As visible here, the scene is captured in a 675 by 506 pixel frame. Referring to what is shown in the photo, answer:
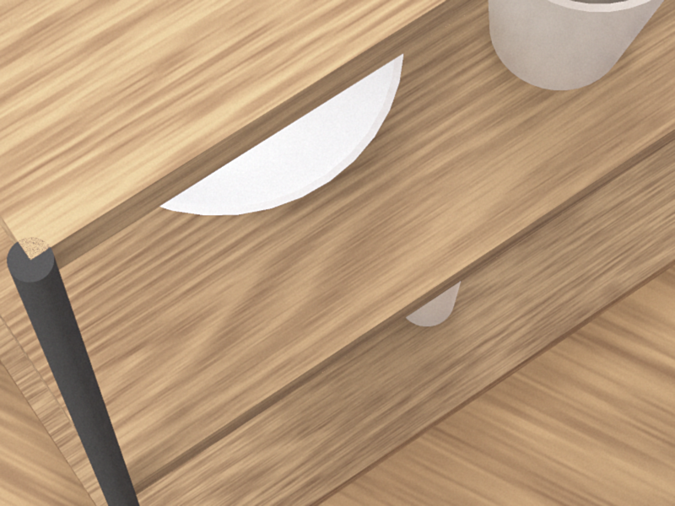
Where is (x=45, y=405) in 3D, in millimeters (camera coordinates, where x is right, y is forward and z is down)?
(-151, 1041, 79)

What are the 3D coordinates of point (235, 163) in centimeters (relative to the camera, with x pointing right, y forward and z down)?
(-3.9, 78.0, -3.5)

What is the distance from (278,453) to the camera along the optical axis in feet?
3.401

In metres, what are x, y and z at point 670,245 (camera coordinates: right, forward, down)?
(0.179, 1.078, -0.004)

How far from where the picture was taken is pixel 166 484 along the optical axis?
1030 millimetres

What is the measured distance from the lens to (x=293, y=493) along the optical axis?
40.56 inches

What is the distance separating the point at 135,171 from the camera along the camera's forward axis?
48.4cm

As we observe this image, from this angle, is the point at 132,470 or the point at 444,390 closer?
the point at 132,470

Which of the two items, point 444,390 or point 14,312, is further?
point 444,390

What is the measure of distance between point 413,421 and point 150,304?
1.004ft

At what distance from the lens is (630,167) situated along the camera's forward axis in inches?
31.72

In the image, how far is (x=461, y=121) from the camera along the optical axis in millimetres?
793

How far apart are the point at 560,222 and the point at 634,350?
0.079m

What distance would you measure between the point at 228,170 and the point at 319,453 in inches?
11.58

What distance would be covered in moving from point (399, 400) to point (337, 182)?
0.285 meters

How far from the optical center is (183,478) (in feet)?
3.383

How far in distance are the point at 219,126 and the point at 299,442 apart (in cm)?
56.6

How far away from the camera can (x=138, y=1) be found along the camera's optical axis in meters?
0.498

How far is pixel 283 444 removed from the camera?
1.038 meters

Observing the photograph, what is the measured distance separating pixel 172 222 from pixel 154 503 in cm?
28.8
